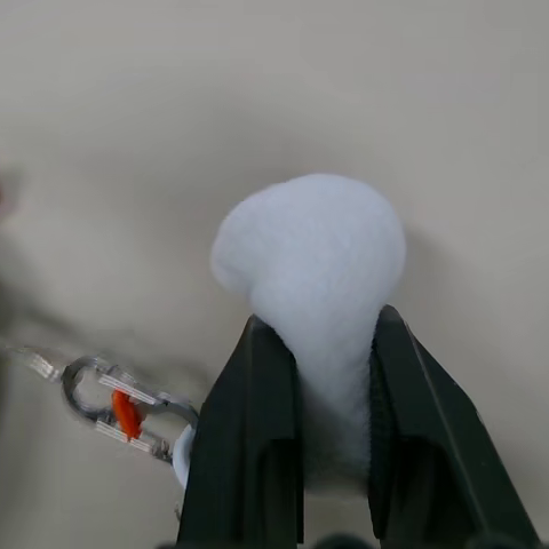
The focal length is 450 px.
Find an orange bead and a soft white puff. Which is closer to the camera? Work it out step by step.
Orange bead: at (126, 405), depth: about 10.9 cm
Soft white puff: at (313, 276), depth: about 6.9 cm
Compare the depths: 6.9 < 10.9
Closer: soft white puff
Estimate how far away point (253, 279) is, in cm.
7.6
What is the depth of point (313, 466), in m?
0.070
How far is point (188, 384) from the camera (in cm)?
11.2
